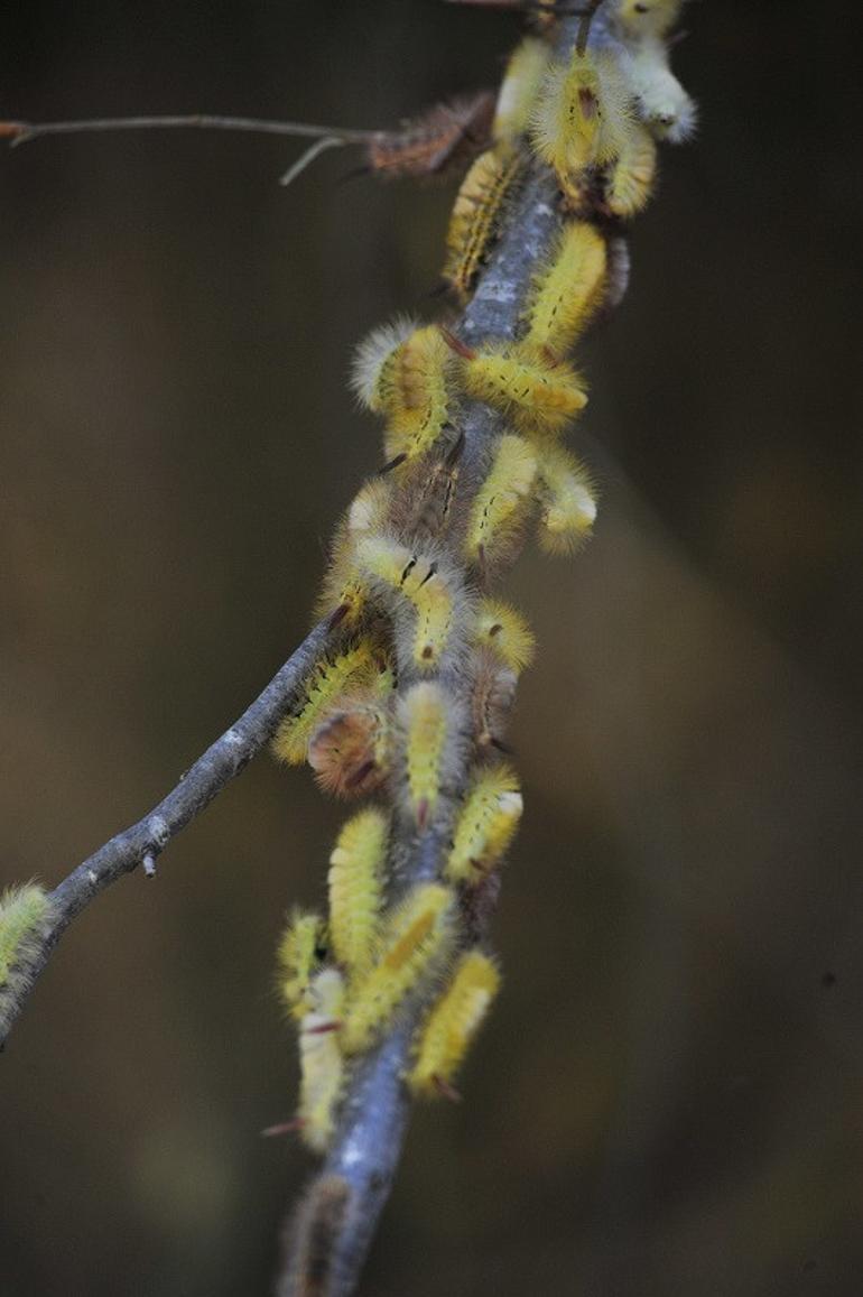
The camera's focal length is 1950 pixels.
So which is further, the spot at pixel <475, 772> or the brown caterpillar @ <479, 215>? the brown caterpillar @ <479, 215>
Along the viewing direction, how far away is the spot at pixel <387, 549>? 13.2 inches
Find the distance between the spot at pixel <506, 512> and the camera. 13.8 inches
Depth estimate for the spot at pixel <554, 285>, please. 15.1 inches
